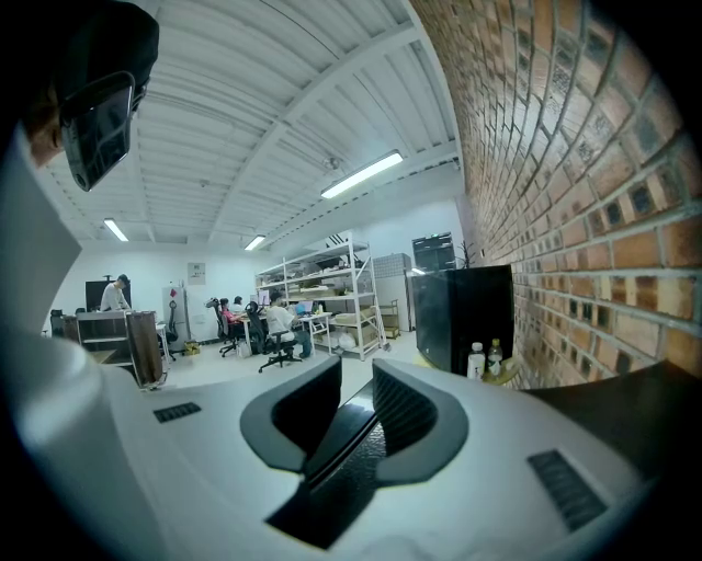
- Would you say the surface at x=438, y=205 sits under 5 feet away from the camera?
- nope
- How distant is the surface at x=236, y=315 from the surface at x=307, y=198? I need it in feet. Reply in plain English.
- The distance separating the surface at x=307, y=198 and the surface at x=236, y=315 is roughly 9.4 feet.
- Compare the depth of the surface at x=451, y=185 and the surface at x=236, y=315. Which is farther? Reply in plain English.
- Comparing how far the surface at x=451, y=185 and the surface at x=236, y=315 are from the camera, the farther is the surface at x=236, y=315.
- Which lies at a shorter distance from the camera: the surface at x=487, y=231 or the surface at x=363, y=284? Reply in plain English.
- For the surface at x=487, y=231 versus the surface at x=363, y=284, closer to the camera is the surface at x=487, y=231.
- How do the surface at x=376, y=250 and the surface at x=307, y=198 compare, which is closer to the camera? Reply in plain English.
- Weighing the surface at x=376, y=250 against the surface at x=307, y=198 for camera distance, the nearer is the surface at x=307, y=198.
